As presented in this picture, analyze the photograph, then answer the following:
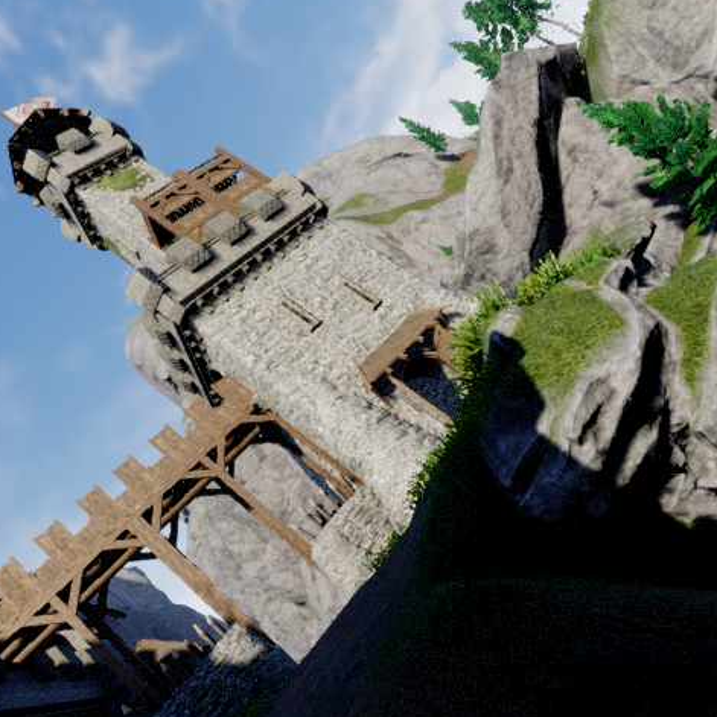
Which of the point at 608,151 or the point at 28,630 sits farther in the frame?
the point at 608,151

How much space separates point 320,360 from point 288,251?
710 centimetres

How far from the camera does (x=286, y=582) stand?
5650 cm

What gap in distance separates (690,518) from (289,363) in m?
18.1

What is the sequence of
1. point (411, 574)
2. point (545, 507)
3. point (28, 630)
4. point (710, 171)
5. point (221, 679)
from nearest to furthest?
1. point (545, 507)
2. point (411, 574)
3. point (221, 679)
4. point (28, 630)
5. point (710, 171)

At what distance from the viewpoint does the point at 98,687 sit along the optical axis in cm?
2469

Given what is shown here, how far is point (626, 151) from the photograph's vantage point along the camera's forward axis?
30.1 m

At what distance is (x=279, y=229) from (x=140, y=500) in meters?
15.2

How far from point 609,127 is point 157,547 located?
29996 millimetres

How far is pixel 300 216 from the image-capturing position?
2768 centimetres

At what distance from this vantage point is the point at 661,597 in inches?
191

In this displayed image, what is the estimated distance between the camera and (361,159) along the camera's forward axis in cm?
7938

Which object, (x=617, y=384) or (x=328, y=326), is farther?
(x=328, y=326)

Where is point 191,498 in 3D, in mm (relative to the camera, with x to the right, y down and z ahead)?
(-8593, 7257, 24906)

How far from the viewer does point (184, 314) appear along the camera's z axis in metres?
23.8

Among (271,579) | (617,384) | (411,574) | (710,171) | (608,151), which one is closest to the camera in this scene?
(617,384)

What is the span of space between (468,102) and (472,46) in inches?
555

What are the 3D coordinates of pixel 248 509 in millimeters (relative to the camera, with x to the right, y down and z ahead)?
(-5630, 7802, 24753)

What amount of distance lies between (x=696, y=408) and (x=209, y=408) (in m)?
22.1

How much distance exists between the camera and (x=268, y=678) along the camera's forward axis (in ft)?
58.2

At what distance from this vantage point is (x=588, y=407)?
6.32 metres

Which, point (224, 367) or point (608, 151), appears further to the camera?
point (608, 151)

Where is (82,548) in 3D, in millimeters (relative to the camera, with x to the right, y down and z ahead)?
(-11802, 8209, 20810)
